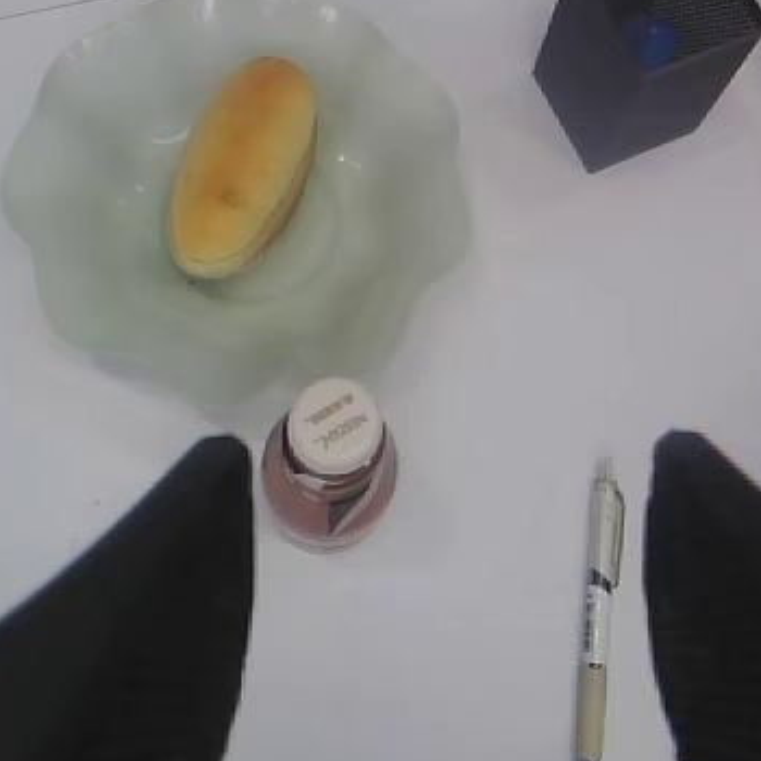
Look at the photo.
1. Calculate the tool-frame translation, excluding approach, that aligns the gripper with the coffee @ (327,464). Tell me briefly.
Move the gripper 0.038 metres left and 0.129 metres down.
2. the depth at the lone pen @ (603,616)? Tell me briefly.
It's 0.495 metres away.
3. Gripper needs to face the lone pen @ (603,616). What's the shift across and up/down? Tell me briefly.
It needs 0.075 metres right and 0.271 metres down.
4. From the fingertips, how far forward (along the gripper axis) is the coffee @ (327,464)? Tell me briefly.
That'd be 0.205 metres.
